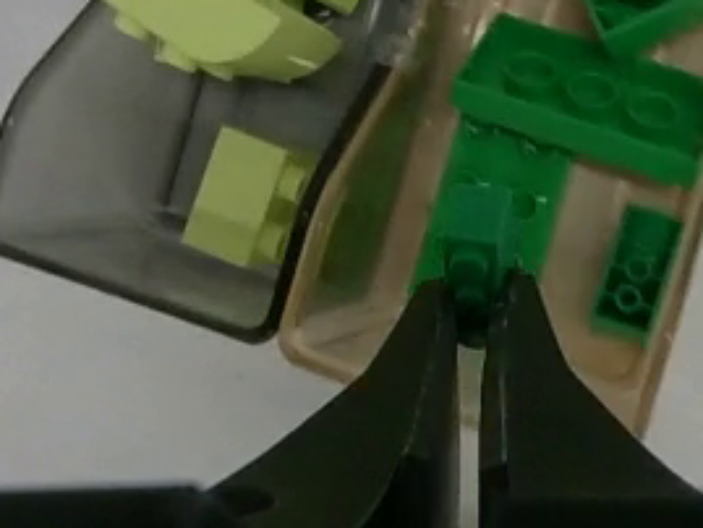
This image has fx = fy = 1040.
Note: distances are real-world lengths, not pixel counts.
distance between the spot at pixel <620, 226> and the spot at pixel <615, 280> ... 1.4 cm
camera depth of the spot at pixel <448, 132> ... 27.4 cm
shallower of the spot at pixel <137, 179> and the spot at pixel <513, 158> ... the spot at pixel <513, 158>
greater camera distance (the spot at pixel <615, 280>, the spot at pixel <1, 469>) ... the spot at pixel <1, 469>
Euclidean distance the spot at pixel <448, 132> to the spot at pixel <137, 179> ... 9.0 cm
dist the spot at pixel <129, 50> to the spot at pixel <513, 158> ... 10.4 cm
